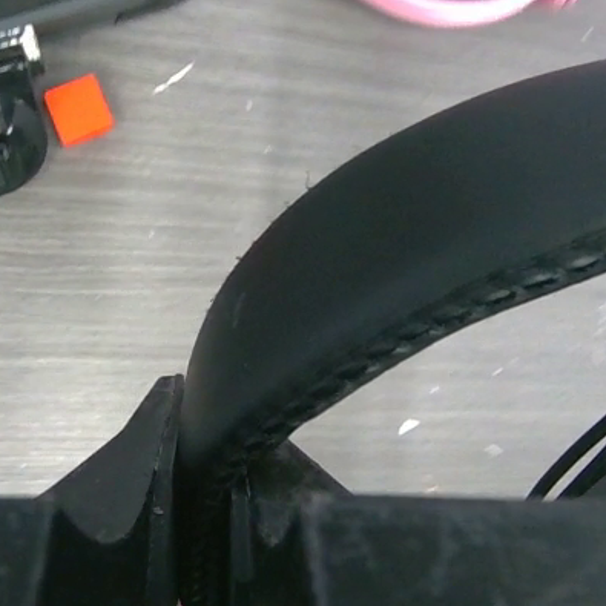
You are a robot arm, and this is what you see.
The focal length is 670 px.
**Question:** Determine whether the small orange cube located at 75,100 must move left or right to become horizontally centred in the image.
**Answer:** right

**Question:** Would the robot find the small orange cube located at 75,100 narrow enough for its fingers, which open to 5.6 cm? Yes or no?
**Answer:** yes

